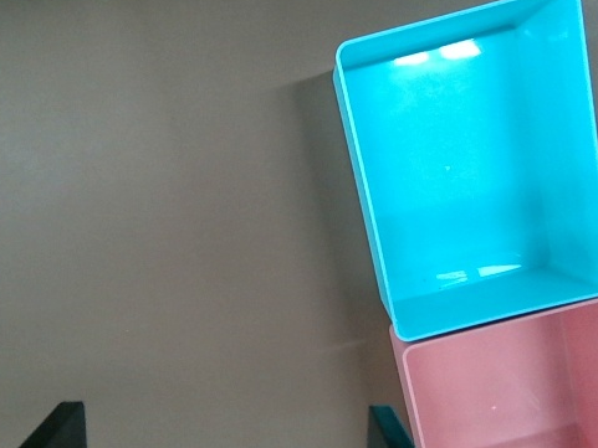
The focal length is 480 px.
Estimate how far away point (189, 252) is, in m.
0.60
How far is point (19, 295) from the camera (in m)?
0.61
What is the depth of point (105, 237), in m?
0.60
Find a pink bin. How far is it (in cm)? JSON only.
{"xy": [521, 401], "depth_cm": 64.0}
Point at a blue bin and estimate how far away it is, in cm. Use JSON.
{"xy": [468, 109], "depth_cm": 57.4}
